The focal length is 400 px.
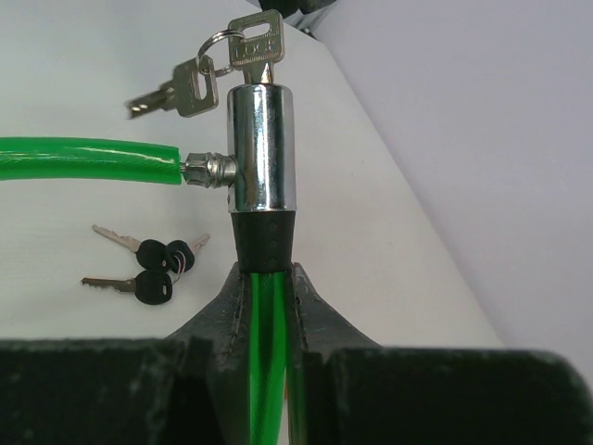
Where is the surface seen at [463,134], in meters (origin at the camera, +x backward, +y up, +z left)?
(-0.636, 0.136, -0.259)

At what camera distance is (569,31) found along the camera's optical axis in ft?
1.80

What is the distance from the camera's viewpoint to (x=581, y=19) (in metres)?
0.54

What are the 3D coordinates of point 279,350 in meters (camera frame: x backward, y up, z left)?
(-0.119, -0.038, 0.005)

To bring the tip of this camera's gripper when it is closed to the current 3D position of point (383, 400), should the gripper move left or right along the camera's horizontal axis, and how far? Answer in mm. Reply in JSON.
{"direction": "right", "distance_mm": 17}

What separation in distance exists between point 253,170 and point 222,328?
53 millimetres

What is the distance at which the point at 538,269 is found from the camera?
1.879 feet

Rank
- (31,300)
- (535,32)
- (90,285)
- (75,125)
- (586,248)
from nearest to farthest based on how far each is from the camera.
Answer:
(31,300), (90,285), (75,125), (586,248), (535,32)

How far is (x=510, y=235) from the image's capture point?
59.6cm

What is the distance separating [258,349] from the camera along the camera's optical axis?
0.374 ft

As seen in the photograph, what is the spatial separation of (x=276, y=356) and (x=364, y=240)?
0.37m

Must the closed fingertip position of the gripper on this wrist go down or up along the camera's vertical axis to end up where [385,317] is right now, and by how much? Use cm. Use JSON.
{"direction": "down", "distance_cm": 8.0}

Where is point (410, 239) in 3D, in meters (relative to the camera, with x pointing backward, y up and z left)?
(-0.567, -0.024, -0.157)

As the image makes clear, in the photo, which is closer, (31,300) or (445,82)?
(31,300)

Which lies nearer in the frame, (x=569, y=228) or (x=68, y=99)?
(x=68, y=99)

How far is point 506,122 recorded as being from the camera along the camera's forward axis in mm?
599

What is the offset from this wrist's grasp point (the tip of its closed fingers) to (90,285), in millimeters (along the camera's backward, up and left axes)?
(-71, -18, 107)

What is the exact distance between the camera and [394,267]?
0.49 m

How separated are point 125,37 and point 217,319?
14.49 inches

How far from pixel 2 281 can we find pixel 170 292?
3.56 inches

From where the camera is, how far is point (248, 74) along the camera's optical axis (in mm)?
121

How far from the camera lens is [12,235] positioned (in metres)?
0.20

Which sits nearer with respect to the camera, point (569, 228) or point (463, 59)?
point (569, 228)

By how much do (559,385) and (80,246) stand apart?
0.25m

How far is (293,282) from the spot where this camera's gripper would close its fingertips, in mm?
33

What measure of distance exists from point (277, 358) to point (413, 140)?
2.068 feet

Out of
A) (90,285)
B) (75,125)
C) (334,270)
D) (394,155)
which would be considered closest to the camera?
(90,285)
